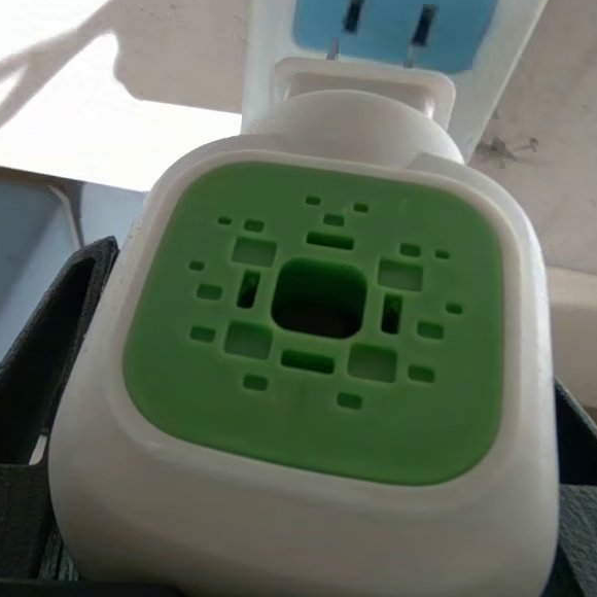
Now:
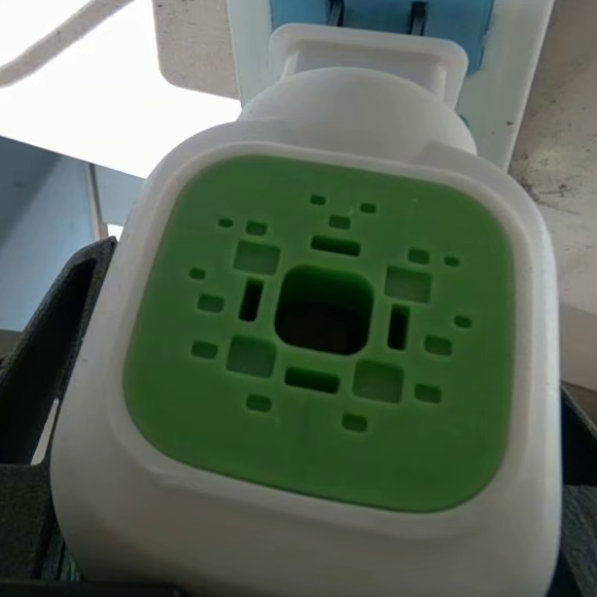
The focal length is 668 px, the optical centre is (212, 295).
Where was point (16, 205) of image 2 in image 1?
[7, 280]
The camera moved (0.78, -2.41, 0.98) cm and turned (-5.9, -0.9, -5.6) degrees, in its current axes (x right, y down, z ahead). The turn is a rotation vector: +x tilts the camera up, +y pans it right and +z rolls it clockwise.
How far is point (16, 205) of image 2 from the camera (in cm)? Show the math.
In image 1: (7, 280)
Lens distortion: small
With the camera's turn undone = (7, 280) rotated by (5.9, 0.9, 5.6) degrees = (22, 192)
Shift in y = 192 - 205 = -13 px
Pixels from centre = 192 - 295 = -103 px
Depth = (focal length · move down - pixels from centre · move ahead) / shift = (668 · (-2.41) - (-103) · 0.98) / (-13) = (-1609.88 - (-100.94)) / (-13) = -1508.94 / (-13) = 116.1 cm
